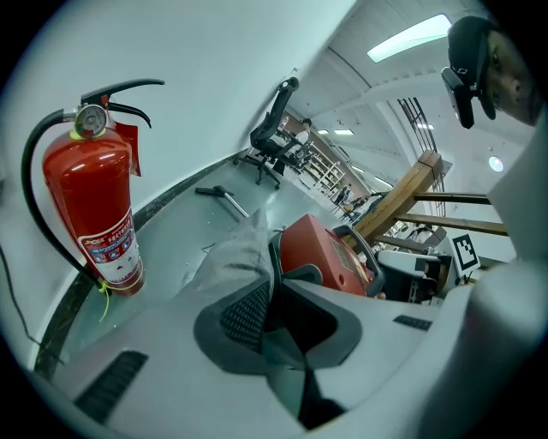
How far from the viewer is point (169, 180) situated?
0.449m

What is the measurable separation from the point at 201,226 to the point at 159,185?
259 millimetres

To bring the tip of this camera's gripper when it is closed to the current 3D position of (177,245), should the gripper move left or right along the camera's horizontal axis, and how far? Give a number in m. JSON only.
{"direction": "left", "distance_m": 0.383}

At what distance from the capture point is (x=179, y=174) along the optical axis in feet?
1.662

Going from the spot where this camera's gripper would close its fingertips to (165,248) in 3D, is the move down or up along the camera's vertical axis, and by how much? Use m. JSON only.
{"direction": "down", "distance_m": 0.064}

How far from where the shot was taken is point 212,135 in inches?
23.64

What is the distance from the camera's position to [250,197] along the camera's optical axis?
3.536ft

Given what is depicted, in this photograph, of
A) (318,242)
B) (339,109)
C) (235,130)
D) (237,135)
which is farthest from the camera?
(339,109)

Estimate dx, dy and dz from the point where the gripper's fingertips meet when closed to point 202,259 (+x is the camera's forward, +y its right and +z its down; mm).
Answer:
(357, -292, 118)

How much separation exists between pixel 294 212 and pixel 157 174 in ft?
4.380

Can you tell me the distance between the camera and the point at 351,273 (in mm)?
163

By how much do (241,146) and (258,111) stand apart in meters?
0.525

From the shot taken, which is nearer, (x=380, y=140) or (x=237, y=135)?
(x=237, y=135)

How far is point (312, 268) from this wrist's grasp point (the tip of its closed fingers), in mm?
33

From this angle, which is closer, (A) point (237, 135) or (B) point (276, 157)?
(A) point (237, 135)

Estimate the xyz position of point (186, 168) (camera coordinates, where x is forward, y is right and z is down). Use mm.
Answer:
(539, -425, -237)

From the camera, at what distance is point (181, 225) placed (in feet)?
1.639

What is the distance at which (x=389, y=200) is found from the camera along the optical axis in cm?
76.4

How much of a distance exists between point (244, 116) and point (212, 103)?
56.5 cm

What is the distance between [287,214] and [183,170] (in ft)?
3.238

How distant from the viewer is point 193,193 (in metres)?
0.673

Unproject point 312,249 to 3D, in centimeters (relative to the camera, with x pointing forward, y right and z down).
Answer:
(15.4, 5.0, 4.1)

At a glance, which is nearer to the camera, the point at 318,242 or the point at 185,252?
the point at 318,242

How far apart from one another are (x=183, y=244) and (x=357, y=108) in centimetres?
438.1

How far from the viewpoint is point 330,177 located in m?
5.272

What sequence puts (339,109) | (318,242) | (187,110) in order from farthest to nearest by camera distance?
(339,109), (187,110), (318,242)

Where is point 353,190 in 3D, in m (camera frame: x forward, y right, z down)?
(5.270, 3.653, -1.192)
